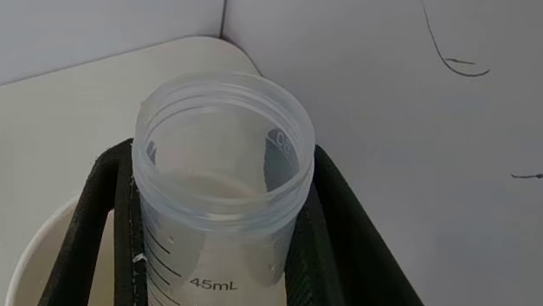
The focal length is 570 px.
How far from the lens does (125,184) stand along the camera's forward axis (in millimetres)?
113

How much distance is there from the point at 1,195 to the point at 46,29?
0.084 m

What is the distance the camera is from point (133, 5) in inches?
10.93

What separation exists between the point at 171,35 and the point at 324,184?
213mm

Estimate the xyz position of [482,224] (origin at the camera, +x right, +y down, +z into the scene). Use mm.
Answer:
(66, 23, 194)

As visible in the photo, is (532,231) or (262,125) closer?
(262,125)

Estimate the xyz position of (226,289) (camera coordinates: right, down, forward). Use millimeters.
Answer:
(-9, 27, 110)

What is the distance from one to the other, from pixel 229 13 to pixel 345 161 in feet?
0.374

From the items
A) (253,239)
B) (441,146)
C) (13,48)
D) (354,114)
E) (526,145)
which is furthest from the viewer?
(13,48)

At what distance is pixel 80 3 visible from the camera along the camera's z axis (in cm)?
26.0

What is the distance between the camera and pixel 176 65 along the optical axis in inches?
11.89

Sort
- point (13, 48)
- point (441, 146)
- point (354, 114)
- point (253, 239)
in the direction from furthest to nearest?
point (13, 48) → point (354, 114) → point (441, 146) → point (253, 239)

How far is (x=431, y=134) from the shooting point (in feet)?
0.662

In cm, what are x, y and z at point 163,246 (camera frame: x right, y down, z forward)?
(-2.1, 1.8, 10.6)

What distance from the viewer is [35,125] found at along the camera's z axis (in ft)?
0.866

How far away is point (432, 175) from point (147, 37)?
0.546ft

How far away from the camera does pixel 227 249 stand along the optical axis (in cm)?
10.3

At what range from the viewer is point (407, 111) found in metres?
0.210

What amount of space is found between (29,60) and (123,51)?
5.1 centimetres

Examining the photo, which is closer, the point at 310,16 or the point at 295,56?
the point at 310,16

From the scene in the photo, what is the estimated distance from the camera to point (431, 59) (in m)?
0.191

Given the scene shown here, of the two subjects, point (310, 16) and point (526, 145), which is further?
point (310, 16)
